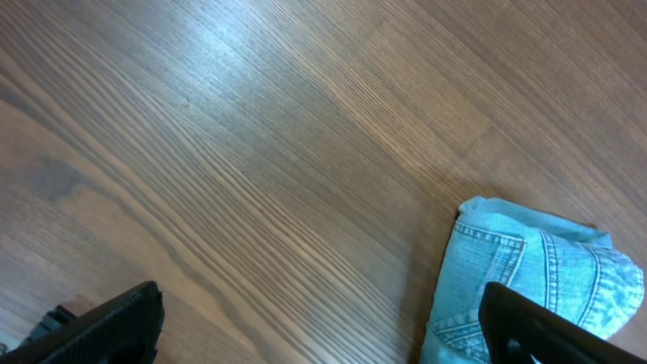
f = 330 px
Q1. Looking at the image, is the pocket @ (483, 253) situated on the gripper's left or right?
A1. right

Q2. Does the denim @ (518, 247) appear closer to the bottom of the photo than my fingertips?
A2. no

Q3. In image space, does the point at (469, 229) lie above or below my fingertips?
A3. above

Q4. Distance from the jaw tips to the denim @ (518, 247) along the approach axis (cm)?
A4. 16.9

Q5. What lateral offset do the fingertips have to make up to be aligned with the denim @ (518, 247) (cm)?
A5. right by 17.6

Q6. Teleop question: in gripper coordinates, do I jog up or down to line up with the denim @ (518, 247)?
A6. down

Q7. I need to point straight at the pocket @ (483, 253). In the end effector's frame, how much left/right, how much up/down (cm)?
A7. right by 15.2, then down by 12.5

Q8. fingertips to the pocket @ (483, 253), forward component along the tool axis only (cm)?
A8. 17.9

